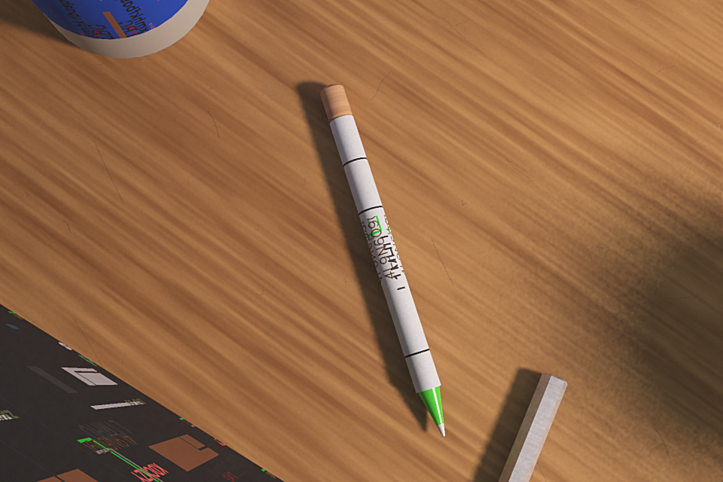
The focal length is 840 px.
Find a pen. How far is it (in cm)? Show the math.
Location: (383, 251)
Endpoints: (329, 85), (443, 435)
Span in pixels = √((443 - 329)² + (435 - 85)²) = 368 px
Real span ≈ 10.8 cm
Distance from the camera = focal length · real span / span in pixels = 840 · 10.8 / 368 = 24.7 cm
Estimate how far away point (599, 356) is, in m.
0.246
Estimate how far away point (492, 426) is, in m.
0.243
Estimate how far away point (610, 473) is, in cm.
24.1
